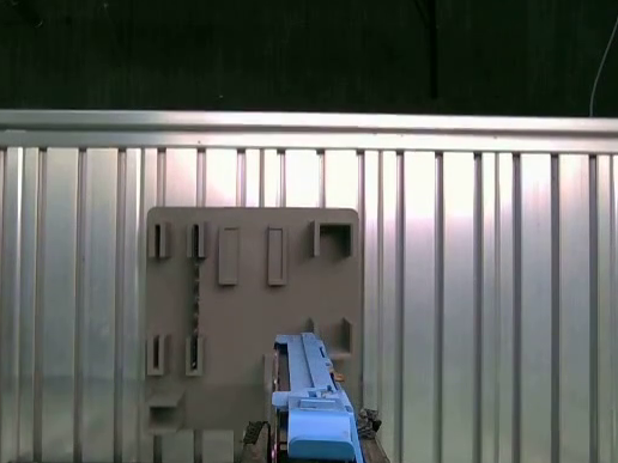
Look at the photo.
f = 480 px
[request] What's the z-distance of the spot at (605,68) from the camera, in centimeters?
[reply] Approximately 136.3 centimeters.
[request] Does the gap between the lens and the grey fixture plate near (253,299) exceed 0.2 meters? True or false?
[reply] true
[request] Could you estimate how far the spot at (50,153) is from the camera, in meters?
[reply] Roughly 0.455 meters.
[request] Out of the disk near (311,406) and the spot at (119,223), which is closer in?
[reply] The disk near (311,406) is closer.
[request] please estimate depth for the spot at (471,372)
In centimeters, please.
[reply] It's roughly 47.8 centimeters from the lens.
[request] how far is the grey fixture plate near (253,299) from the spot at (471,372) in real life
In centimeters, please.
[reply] That's roughly 23.0 centimeters.
